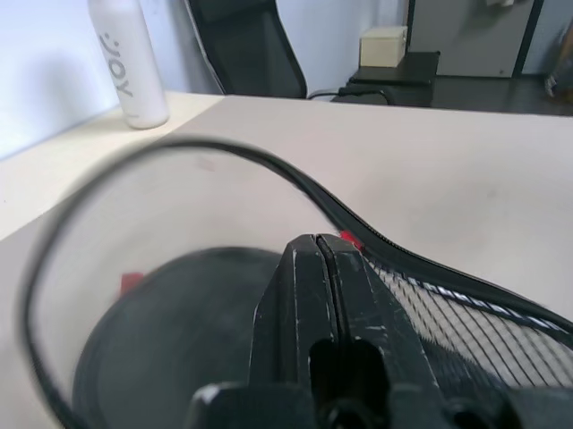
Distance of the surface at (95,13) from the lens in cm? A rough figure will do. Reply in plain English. The distance from the camera to the surface at (95,13) is 57 centimetres.
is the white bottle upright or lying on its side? The bottle is standing upright.
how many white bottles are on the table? There is one white bottle on the table.
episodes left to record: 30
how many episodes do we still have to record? There are 30 episodes left to record.
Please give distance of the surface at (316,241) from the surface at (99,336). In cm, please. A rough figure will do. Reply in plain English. The Euclidean distance from the surface at (316,241) to the surface at (99,336) measures 18 centimetres.
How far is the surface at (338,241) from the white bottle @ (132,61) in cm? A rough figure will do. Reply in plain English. The white bottle @ (132,61) lies at a distance from the surface at (338,241) of about 65 centimetres.
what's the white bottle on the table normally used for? holding drinks
